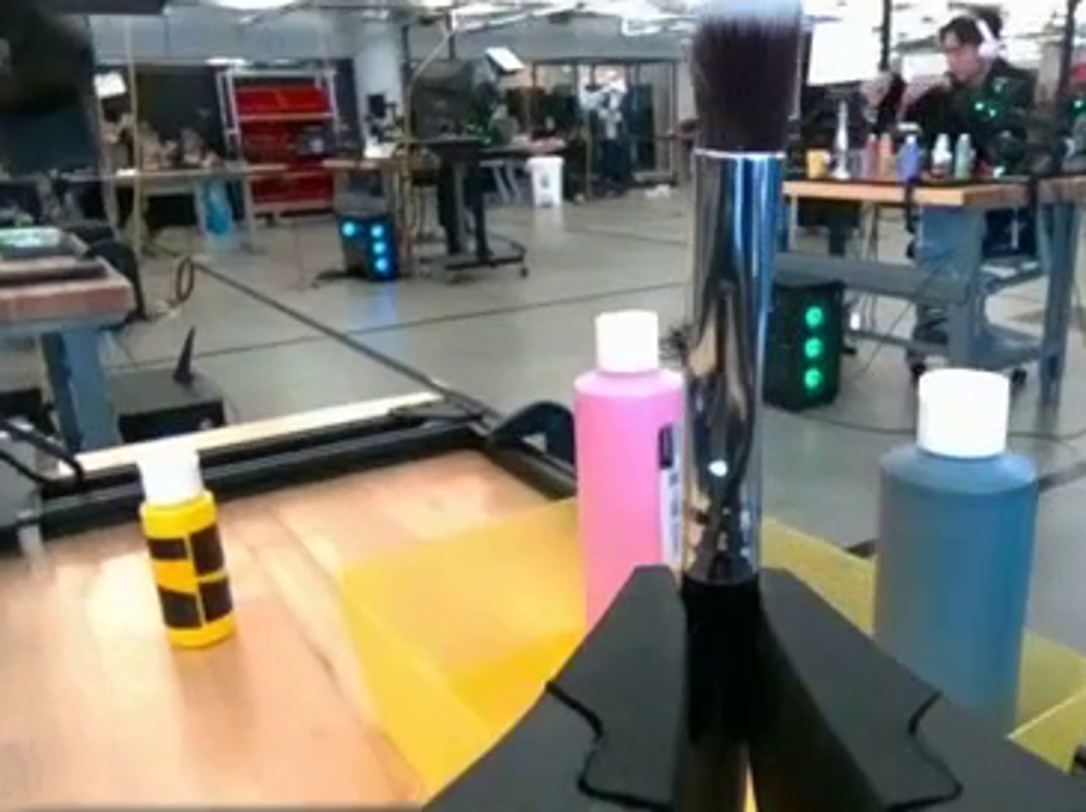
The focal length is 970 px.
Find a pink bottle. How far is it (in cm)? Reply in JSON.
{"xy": [626, 471], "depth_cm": 40.1}
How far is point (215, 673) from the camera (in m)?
0.464
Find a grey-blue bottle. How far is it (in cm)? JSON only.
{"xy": [959, 542], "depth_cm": 25.3}
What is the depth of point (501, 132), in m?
5.666
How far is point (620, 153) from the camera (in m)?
5.813
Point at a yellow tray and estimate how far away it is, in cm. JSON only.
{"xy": [462, 635], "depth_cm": 45.6}
